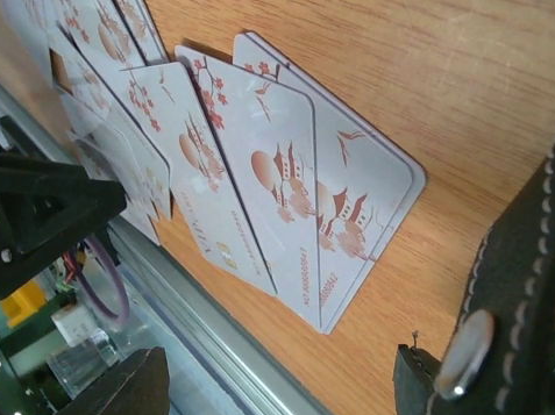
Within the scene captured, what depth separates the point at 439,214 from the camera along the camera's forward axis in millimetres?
89

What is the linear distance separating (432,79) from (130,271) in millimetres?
312

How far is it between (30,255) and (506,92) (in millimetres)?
228

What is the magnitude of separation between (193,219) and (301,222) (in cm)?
7.5

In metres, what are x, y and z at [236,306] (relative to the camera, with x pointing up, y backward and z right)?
(-0.046, -0.210, -0.019)

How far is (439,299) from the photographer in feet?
0.33

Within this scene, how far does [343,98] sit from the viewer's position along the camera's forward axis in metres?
0.09

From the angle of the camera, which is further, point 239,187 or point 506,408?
point 239,187

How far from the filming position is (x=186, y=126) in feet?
0.49

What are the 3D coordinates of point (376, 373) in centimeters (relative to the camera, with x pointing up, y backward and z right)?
(-5.2, -14.2, 3.1)

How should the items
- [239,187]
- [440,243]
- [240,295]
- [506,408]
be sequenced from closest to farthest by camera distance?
[506,408] < [440,243] < [239,187] < [240,295]

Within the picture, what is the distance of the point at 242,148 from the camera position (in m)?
0.13

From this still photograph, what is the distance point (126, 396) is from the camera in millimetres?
75

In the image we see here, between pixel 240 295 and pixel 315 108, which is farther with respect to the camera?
pixel 240 295

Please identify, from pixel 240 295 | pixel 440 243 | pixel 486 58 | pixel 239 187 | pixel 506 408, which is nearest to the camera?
pixel 506 408

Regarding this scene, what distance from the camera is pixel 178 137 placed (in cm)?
15.9

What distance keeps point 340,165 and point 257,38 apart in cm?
3.4

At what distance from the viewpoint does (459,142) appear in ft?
0.25

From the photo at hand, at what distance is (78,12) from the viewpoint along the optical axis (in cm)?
17.2

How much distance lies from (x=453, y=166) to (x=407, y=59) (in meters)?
0.02

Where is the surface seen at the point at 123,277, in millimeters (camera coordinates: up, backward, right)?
(-56, -366, -123)

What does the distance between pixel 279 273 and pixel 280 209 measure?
31 mm

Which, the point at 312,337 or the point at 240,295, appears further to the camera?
the point at 240,295
